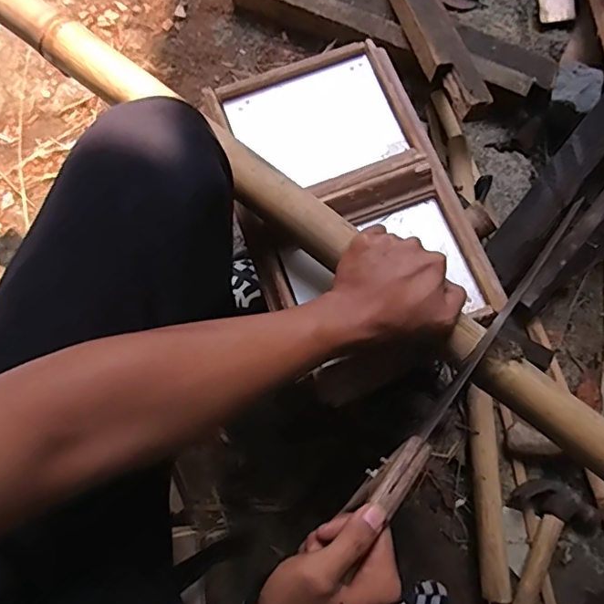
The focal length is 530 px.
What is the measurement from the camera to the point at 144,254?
0.392 m

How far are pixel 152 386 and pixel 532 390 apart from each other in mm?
316

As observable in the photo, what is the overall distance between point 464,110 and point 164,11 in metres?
0.583

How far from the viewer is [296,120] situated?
63.5 centimetres

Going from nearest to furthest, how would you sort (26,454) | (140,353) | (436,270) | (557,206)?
(26,454) → (140,353) → (436,270) → (557,206)

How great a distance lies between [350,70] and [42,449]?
1.726ft

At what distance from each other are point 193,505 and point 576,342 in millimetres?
630

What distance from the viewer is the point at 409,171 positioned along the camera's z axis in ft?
1.797

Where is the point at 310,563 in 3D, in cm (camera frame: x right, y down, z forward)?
(0.6, 16.2, 32.6)

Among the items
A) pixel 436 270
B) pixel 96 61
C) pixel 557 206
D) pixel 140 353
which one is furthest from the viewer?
pixel 557 206

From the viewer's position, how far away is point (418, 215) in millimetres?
564

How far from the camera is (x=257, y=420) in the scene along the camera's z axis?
80.0 centimetres

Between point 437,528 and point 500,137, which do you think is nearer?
point 437,528

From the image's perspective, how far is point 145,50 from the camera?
0.982m

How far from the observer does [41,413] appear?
28.1 centimetres

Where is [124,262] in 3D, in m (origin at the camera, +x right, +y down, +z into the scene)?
(-0.128, -0.028, 0.392)

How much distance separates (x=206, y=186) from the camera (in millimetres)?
394

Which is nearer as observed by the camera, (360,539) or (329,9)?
(360,539)

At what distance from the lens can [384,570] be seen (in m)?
0.346

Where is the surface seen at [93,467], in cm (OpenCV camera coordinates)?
(-11.6, 9.3, 29.9)

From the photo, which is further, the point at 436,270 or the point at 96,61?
the point at 96,61

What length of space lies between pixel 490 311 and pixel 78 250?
1.213 ft

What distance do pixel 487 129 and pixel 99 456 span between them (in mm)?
819
